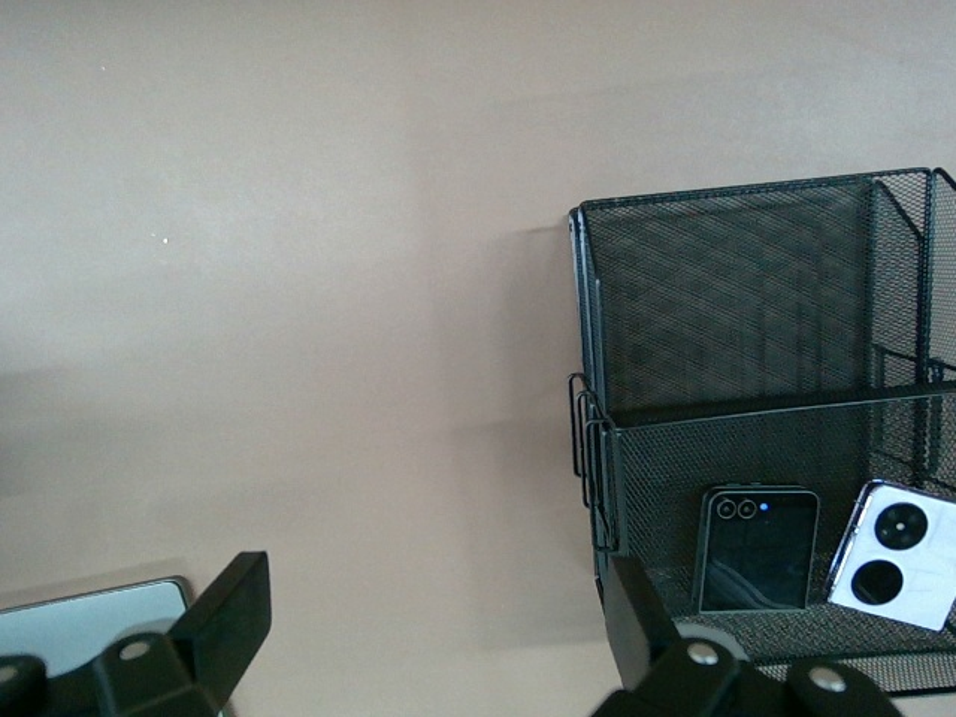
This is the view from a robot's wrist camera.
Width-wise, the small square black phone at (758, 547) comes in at 76 mm.
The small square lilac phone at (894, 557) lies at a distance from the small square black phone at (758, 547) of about 89 mm.
